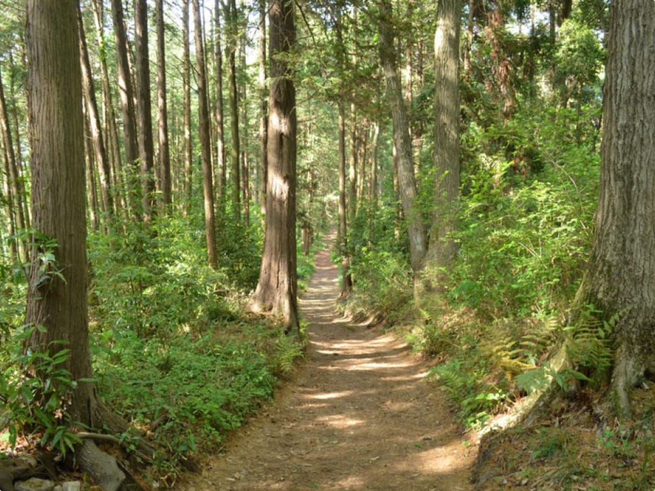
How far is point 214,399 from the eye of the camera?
5.93 m

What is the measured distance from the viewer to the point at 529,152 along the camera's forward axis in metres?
12.9

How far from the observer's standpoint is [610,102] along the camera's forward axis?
454 cm

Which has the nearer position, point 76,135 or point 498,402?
point 76,135

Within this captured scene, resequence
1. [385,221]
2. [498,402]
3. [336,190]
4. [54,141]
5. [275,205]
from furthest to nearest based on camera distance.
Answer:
[336,190] → [385,221] → [275,205] → [498,402] → [54,141]

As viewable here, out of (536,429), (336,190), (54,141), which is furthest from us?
(336,190)

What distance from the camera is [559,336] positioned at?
5.17m

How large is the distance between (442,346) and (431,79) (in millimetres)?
12545

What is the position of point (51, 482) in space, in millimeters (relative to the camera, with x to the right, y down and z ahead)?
(-2064, 1768, 3424)

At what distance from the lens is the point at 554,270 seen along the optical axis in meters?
5.94

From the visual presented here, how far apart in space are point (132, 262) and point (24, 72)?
530 inches

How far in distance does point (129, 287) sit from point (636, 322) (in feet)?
23.8

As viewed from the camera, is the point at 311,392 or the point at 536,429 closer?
the point at 536,429

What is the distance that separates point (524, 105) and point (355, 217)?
1002 cm

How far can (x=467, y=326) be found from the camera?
27.1 ft

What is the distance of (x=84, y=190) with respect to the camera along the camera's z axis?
4.04 metres

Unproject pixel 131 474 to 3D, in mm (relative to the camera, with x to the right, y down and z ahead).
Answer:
(-1687, 1970, 3938)

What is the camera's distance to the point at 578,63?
14.3 metres

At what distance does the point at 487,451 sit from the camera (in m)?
4.79

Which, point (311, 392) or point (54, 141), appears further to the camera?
point (311, 392)

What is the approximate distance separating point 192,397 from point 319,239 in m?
51.7

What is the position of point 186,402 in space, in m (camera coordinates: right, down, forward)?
(-1.68, 1.87, 5.46)

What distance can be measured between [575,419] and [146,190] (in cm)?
955
